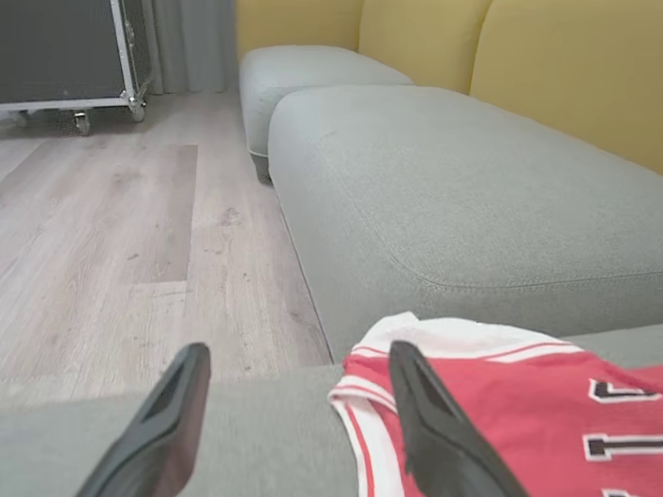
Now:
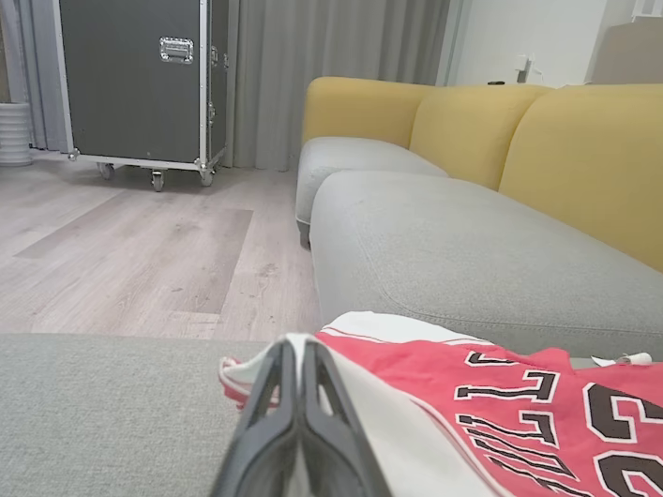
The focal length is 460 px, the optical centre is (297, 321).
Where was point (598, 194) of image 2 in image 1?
[593, 92]
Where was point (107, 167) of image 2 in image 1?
[21, 114]
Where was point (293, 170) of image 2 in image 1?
[232, 90]
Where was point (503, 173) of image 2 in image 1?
[473, 73]
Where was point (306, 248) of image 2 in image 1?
[266, 184]
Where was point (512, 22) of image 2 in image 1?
out of view
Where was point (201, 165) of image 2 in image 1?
[129, 99]
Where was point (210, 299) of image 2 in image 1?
[172, 263]
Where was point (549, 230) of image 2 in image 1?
[552, 145]
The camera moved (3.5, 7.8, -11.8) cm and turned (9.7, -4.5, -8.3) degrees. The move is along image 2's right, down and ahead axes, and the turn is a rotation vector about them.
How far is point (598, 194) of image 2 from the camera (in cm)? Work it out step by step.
In image 1: (593, 92)
Lens distortion: too large to triangulate
Estimated depth ≈ 104.9 cm
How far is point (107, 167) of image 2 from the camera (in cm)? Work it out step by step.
In image 1: (21, 114)
Lens distortion: too large to triangulate
Estimated depth ≈ 269.8 cm
